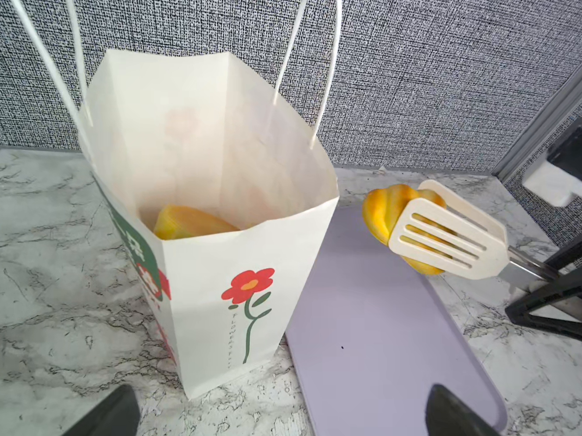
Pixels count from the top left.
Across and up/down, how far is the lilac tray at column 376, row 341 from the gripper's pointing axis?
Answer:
Right by 141 mm; down by 226 mm
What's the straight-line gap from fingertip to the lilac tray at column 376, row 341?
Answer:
Approximately 360 mm
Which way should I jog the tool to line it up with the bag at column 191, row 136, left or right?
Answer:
Left
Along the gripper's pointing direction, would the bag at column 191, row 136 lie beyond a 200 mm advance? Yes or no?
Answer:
Yes
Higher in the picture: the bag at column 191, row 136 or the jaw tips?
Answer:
The bag at column 191, row 136
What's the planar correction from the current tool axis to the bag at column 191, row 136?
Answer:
Left by 92 mm; up by 30 mm
